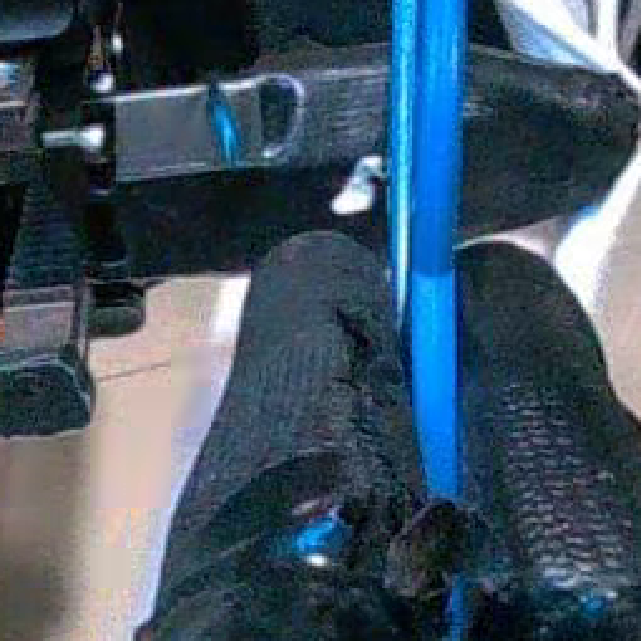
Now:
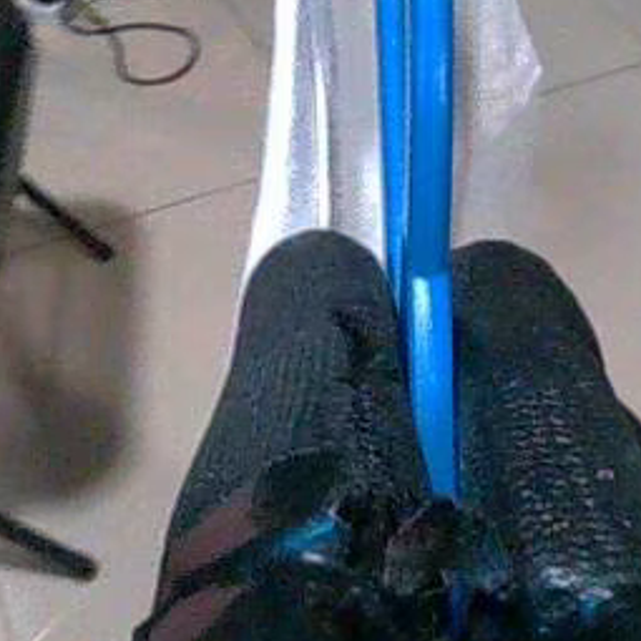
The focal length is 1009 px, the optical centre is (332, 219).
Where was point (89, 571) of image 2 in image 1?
out of view
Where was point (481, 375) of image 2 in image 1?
on the gripper
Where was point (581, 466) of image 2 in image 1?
on the gripper
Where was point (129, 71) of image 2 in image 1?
hidden
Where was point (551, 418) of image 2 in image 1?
on the gripper
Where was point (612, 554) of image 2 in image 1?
on the gripper
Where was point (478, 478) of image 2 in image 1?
on the gripper
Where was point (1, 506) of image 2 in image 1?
out of view
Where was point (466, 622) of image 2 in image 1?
on the gripper
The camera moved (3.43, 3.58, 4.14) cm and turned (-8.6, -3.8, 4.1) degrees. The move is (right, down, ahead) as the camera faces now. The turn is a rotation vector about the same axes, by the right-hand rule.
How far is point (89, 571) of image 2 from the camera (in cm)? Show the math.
Same point in image 1: out of view, so can't triangulate
Depth ~ 94.0 cm
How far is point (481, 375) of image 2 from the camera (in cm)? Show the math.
Same point in image 1: it moves with the camera, so can't triangulate
Depth ~ 7.4 cm
